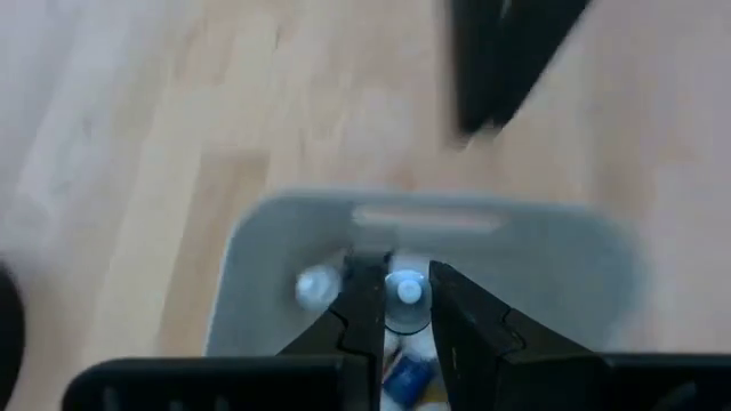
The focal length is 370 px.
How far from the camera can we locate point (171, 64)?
0.29m

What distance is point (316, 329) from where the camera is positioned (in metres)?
0.07

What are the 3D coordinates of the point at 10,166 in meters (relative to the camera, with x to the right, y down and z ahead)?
(-0.278, -0.034, 0.284)

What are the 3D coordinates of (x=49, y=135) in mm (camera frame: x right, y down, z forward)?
(-253, -59, 289)

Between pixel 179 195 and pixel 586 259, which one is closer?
pixel 586 259

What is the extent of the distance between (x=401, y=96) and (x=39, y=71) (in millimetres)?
315

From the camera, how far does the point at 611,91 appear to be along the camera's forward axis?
0.23 metres

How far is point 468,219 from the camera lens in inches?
8.55

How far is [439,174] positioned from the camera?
230mm

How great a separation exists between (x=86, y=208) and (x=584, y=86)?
35.0 cm

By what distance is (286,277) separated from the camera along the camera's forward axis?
8.73 inches

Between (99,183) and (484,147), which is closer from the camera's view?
(484,147)

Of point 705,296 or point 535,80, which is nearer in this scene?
point 535,80

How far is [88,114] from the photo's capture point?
0.954 feet

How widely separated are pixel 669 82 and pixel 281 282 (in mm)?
270

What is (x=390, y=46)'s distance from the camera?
0.883ft

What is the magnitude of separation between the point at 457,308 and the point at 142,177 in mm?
263
